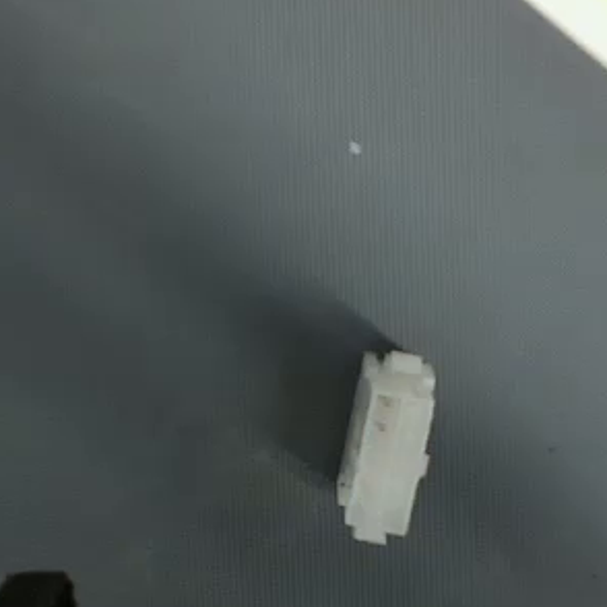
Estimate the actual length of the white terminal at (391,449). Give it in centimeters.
3.2 centimeters.
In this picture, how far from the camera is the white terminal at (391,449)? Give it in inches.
7.9 inches.
